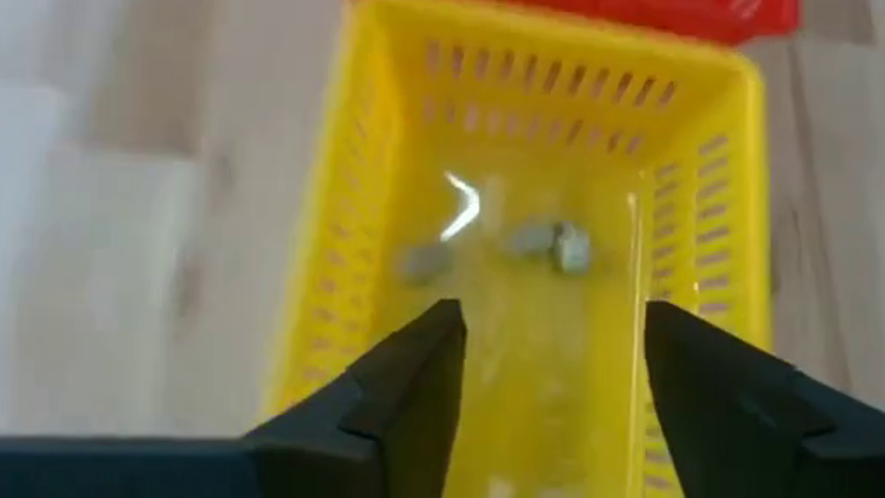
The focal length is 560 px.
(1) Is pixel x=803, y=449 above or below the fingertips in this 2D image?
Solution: Below.
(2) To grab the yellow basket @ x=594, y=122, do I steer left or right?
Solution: right
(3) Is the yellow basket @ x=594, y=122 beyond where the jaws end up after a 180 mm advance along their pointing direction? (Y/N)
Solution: N.
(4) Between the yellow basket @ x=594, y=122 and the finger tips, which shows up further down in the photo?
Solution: The finger tips.
